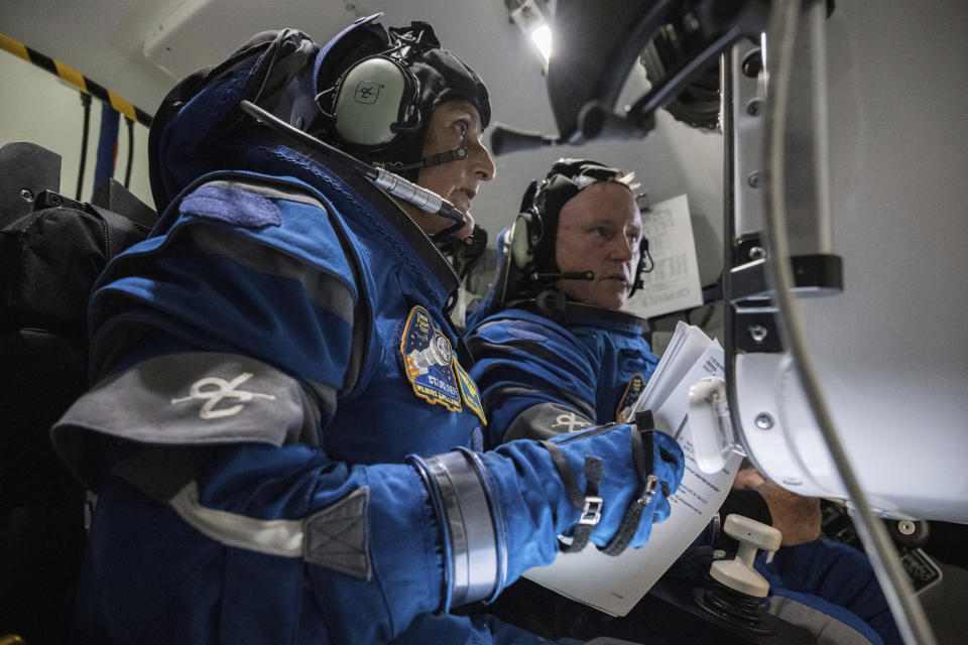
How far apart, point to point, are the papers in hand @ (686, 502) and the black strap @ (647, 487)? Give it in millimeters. Around 96 mm, point to point.
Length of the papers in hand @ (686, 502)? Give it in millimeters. 266 mm or so.
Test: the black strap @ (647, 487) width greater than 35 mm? Nope
